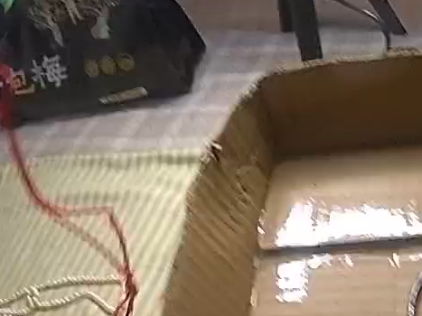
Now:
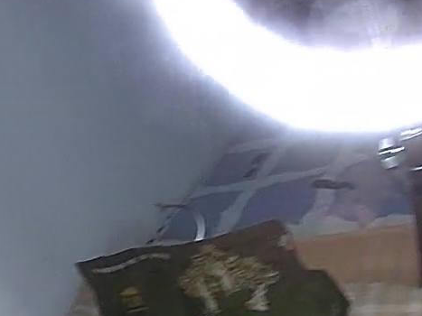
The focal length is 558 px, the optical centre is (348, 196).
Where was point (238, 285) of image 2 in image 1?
[82, 12]
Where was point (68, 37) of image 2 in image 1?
out of view
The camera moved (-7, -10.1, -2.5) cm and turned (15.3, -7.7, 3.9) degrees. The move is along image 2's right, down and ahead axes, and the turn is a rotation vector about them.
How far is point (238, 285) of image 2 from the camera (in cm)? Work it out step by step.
In image 1: (82, 12)
Lens distortion: too large to triangulate
Depth ~ 47.6 cm
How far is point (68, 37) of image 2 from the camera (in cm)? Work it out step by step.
In image 1: out of view, so can't triangulate
Depth ~ 73.7 cm
